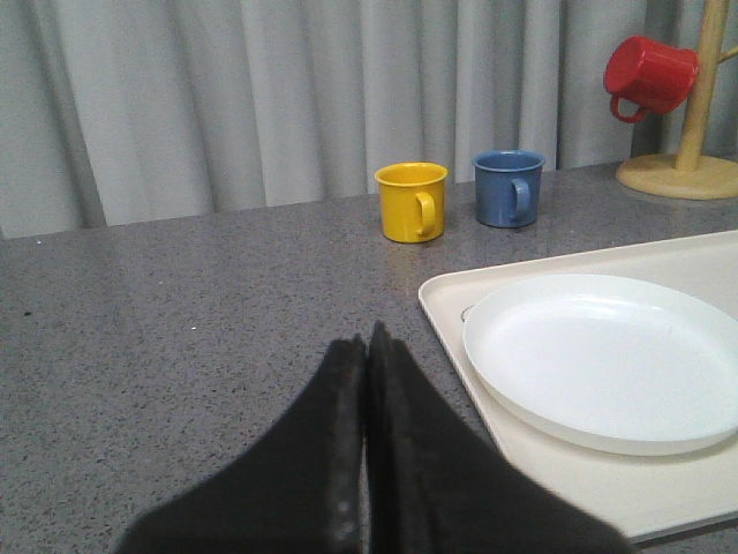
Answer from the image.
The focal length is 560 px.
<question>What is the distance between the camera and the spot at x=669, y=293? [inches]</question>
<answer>About 17.0 in.</answer>
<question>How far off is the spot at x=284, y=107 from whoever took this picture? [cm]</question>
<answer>70.7 cm from the camera.</answer>
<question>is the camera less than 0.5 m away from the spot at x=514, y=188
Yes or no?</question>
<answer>no</answer>
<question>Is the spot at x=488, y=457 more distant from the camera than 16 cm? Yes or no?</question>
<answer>no</answer>
